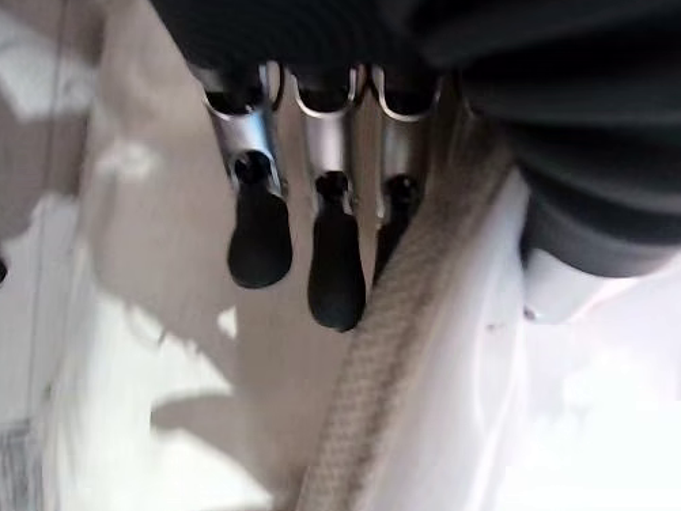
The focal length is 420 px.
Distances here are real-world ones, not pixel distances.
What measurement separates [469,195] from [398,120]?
0.028 m

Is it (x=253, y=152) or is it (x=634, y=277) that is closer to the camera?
(x=634, y=277)

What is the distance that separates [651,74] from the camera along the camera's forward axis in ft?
0.171

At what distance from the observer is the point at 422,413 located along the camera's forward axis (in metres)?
0.103

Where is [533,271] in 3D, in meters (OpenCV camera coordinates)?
(0.045, 0.004, 0.098)

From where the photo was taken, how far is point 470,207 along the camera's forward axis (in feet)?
0.322

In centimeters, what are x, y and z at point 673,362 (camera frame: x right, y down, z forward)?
(15.9, 5.1, 20.0)

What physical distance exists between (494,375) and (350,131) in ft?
0.252

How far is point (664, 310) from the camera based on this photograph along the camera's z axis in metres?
0.200

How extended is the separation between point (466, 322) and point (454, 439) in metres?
0.032

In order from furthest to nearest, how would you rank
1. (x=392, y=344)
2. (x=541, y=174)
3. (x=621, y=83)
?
(x=392, y=344)
(x=541, y=174)
(x=621, y=83)

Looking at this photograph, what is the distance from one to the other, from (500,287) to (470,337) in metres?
0.014

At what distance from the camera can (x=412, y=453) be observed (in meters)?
0.105

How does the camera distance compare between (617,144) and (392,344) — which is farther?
(392,344)

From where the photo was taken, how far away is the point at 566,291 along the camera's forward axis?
0.096 metres

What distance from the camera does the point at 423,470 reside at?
4.17 inches

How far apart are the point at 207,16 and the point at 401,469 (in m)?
0.107

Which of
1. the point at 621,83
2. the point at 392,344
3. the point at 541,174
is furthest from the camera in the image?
the point at 392,344

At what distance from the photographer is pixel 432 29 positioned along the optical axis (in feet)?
0.208

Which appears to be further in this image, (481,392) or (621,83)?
(481,392)

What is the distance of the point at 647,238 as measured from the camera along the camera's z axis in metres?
0.072

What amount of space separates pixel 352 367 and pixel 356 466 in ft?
0.082

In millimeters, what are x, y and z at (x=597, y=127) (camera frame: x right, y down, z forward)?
(37, -18, 64)
